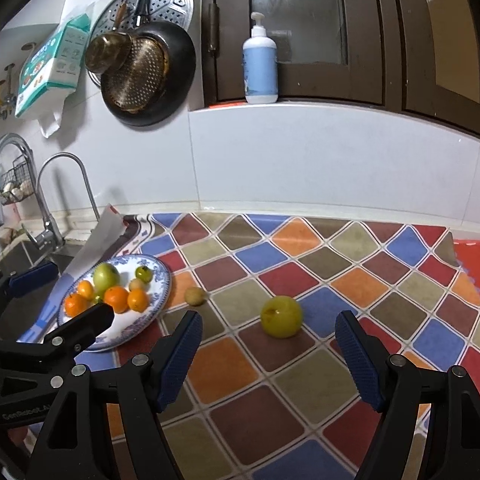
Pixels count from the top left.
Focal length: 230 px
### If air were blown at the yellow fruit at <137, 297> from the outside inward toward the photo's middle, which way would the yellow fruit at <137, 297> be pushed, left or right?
right

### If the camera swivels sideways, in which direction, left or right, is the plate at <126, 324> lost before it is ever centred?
right

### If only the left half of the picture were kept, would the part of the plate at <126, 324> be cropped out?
no

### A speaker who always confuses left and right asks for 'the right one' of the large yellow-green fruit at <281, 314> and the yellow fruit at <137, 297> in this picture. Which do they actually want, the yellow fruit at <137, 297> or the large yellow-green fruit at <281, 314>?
the yellow fruit

